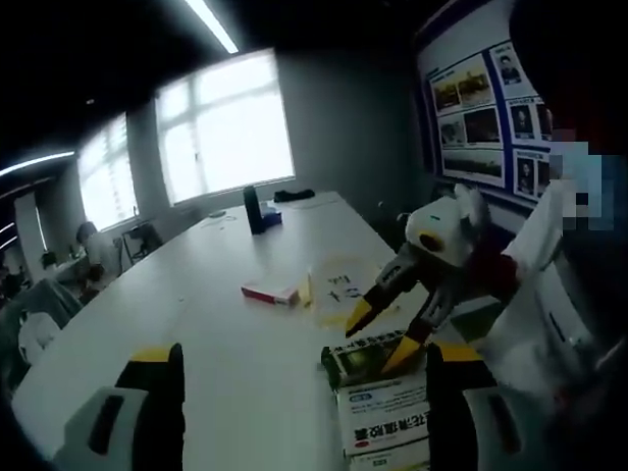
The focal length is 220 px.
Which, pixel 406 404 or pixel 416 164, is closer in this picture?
pixel 406 404

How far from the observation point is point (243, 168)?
2377 millimetres

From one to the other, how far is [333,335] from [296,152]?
226.2 centimetres

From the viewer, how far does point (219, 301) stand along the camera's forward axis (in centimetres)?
48.4

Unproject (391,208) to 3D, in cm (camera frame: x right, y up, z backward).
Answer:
(92.5, 32.6, -244.7)

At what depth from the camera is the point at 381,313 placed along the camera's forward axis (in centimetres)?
37.1

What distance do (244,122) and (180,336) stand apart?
2.453m

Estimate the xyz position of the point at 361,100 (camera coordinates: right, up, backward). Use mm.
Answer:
(538, 1534, -2067)

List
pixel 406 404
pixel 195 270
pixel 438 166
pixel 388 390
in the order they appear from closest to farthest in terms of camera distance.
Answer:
pixel 406 404
pixel 388 390
pixel 195 270
pixel 438 166

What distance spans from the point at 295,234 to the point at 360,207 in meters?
1.725

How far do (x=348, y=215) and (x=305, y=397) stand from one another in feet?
2.959

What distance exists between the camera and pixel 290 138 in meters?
2.248

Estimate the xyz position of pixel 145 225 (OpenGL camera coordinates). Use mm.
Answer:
(-2236, 160, -2236)

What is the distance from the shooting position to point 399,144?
2.206m

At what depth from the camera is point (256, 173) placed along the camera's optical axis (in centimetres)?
239.6

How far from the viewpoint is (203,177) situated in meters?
2.395

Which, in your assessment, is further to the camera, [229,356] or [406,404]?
[229,356]

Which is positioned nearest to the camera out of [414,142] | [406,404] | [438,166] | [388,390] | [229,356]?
[406,404]

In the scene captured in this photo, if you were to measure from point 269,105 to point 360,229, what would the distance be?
208.8 centimetres

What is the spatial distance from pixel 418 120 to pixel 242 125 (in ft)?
6.621

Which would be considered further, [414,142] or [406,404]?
[414,142]

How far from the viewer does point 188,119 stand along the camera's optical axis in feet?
7.007

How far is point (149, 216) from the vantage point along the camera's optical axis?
8.042 feet
